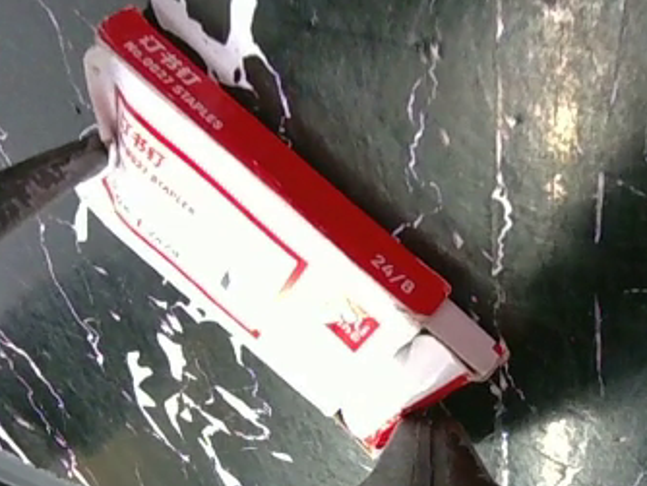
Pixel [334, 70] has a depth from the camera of five inches.
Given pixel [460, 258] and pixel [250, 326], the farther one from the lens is pixel [250, 326].
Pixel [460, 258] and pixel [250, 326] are two inches apart.
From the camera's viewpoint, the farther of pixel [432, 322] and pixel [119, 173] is pixel [119, 173].
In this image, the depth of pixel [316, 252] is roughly five inches.
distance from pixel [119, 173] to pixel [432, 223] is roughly two inches
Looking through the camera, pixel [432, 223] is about five inches away.
